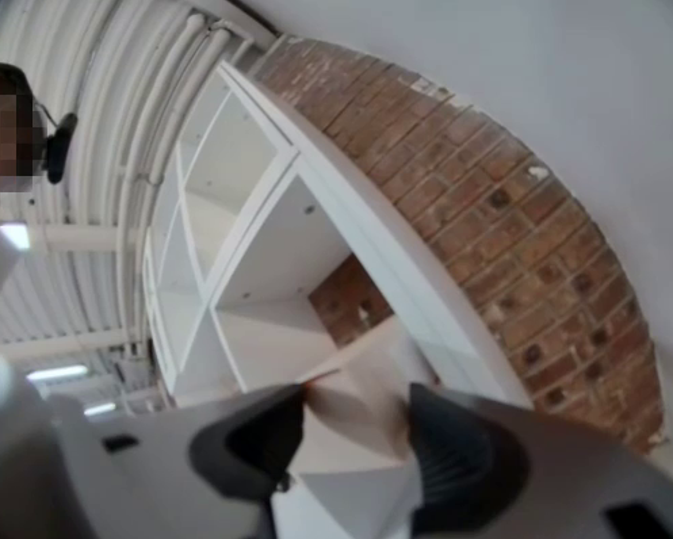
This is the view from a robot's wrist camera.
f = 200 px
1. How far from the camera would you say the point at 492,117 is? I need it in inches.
about 12.6 inches
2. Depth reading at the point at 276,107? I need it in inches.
about 8.7 inches
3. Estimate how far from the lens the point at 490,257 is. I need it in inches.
about 13.2 inches
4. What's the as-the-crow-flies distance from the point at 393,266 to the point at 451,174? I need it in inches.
about 15.1 inches
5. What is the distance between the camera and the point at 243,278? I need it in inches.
about 11.2 inches
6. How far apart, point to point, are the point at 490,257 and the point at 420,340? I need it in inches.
about 13.2 inches
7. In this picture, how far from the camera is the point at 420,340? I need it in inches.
about 4.6 inches
